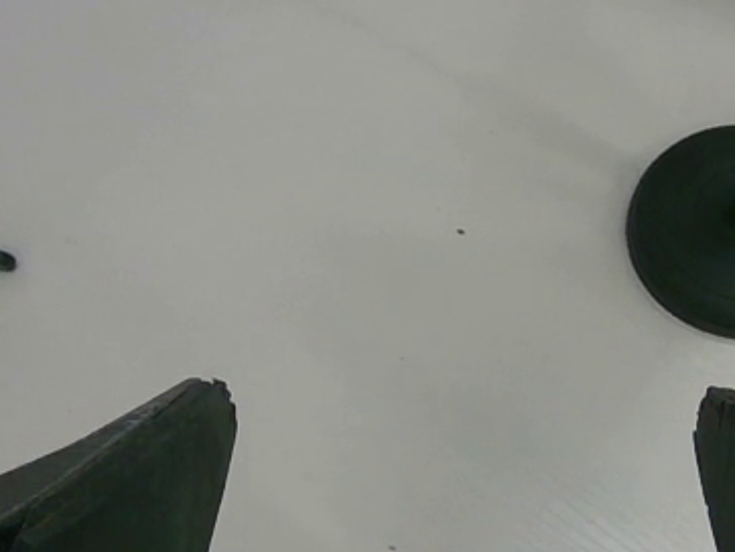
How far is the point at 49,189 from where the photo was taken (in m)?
0.468

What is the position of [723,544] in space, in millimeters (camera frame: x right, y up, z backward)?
(59, -45, -124)

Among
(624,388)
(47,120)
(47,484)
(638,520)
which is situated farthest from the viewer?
(47,120)

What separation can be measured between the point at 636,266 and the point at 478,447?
114mm

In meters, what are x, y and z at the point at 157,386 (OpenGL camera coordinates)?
(-0.100, -0.054, -0.401)

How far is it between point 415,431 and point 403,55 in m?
0.214

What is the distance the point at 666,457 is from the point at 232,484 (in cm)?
19.5

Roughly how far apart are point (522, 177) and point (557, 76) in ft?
0.215

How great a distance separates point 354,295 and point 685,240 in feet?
0.527

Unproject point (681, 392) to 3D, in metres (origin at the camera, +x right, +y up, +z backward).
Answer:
(0.140, -0.052, -0.340)

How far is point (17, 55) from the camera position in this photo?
1.696 ft

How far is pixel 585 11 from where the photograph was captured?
1.437ft

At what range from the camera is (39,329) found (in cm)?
43.1

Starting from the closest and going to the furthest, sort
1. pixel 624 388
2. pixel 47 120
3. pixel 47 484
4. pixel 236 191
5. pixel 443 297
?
pixel 47 484 → pixel 624 388 → pixel 443 297 → pixel 236 191 → pixel 47 120

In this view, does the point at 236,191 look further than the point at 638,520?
Yes

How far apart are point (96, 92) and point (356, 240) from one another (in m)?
0.192

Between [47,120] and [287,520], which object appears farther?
[47,120]

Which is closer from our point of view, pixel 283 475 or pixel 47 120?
pixel 283 475

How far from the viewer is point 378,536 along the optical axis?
346 millimetres

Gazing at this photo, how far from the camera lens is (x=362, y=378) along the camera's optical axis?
37.8 cm

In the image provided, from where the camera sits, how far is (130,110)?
479mm

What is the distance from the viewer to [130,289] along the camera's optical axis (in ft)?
1.405

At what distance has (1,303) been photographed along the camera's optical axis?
443 millimetres
